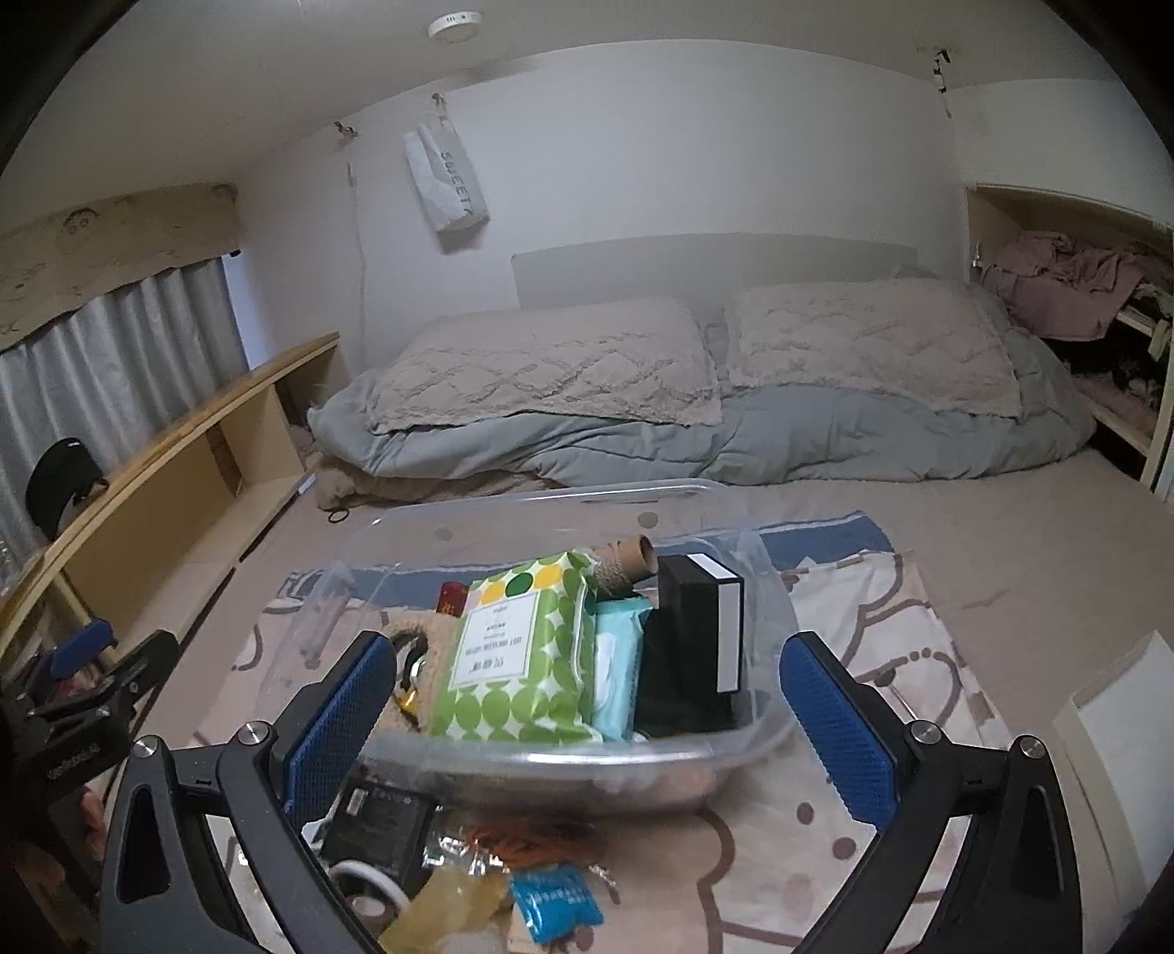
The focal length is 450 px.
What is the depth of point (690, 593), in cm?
31.6
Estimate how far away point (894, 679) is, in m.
0.379
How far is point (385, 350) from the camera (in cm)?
116.7
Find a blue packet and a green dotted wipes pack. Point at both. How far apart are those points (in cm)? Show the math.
Blue packet: at (617, 617), depth ≈ 36.5 cm
Green dotted wipes pack: at (519, 674), depth ≈ 28.0 cm
Offset across the image ≈ 7.1 cm
Depth offset = 36.5 - 28.0 = 8.5 cm
Distance = √(offset across the image² + depth offset²) = √(7.1² + 8.5²) = 11.1 cm
